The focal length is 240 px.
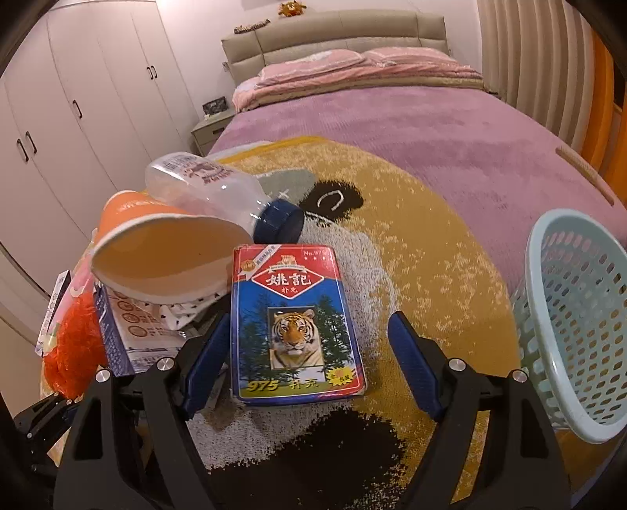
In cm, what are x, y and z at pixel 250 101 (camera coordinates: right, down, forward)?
(-37.6, -92.5, 121.2)

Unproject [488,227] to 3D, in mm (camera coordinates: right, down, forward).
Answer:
(344, -54, 380)

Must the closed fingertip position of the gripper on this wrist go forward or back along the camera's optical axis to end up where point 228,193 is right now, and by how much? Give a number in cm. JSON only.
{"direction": "forward", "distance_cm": 2.3}

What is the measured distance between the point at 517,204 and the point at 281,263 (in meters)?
0.569

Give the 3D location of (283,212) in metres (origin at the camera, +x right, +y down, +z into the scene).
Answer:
(-0.018, -0.027, 0.150)

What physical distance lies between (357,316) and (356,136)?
0.712 m

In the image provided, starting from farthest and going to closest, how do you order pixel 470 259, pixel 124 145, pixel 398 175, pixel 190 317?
pixel 124 145 > pixel 398 175 > pixel 470 259 > pixel 190 317

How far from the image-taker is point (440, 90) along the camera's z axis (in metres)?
1.049

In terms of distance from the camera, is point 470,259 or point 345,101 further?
point 345,101

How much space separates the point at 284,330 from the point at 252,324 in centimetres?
1.5

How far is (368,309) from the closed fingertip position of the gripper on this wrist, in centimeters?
3.2

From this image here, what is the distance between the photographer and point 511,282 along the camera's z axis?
302 mm

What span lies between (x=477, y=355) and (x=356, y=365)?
0.233ft

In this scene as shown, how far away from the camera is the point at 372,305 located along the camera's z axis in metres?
0.137

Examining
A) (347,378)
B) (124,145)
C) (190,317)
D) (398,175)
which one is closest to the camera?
(347,378)

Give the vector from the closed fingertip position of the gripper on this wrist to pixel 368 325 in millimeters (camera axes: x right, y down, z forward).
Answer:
(30, 3, 1)

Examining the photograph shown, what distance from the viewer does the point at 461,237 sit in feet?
0.490

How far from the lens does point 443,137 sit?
2.062ft

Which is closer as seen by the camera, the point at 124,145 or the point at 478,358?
the point at 478,358

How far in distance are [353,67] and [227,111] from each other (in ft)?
3.961

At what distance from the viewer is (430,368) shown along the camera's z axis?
7.2 centimetres

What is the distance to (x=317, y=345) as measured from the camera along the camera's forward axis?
0.334 feet

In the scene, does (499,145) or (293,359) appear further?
(499,145)

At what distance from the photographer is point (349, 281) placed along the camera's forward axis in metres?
0.150

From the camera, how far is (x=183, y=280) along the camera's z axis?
0.385 feet

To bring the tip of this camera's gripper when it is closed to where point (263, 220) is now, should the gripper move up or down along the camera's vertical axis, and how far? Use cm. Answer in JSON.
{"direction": "up", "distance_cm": 5.8}

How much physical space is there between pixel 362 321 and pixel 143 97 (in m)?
1.927
